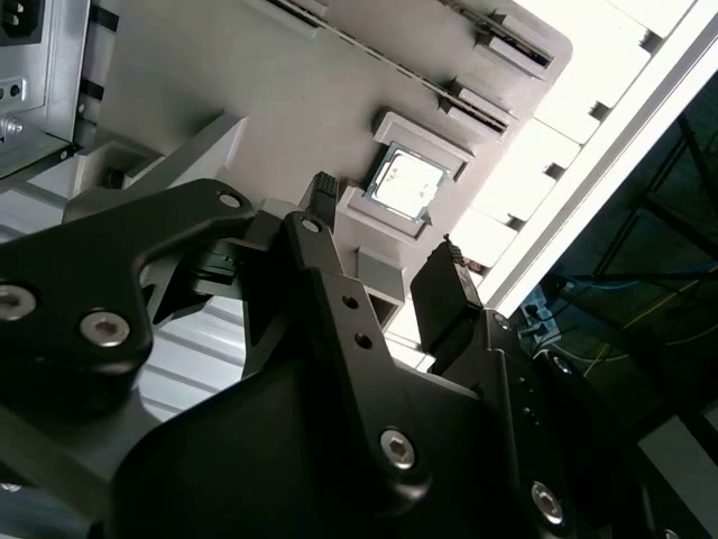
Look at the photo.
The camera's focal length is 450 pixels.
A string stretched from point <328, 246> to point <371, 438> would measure 57mm.
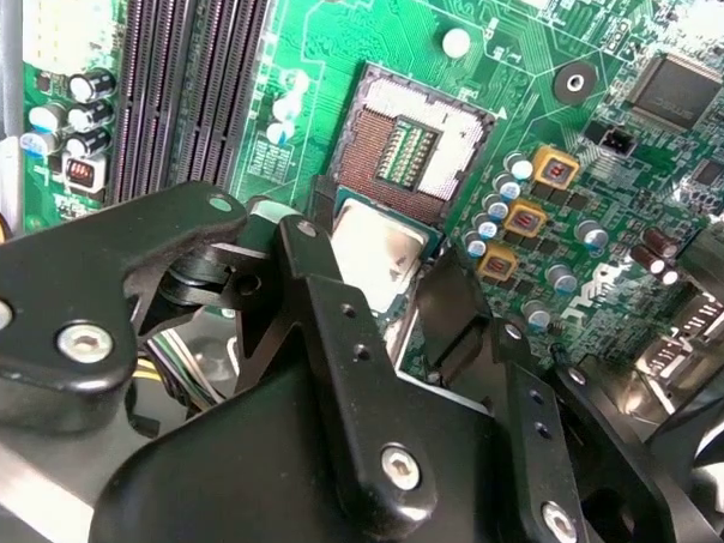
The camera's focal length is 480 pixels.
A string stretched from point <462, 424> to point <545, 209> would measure 95mm.
